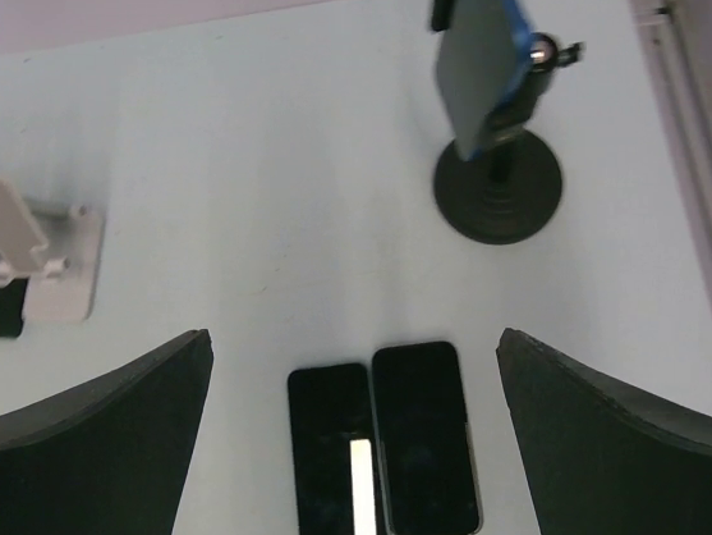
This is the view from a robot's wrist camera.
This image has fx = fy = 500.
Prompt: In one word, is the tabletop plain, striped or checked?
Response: Plain

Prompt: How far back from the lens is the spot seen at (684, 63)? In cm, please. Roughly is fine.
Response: 47 cm

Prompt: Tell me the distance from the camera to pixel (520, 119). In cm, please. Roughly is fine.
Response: 27 cm

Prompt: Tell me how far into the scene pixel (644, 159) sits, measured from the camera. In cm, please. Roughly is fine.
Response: 43 cm

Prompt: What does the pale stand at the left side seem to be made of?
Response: It seems to be made of plastic.

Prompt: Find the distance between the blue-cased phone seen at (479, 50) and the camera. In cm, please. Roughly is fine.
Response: 26 cm

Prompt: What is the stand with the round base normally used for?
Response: Holding up a phone

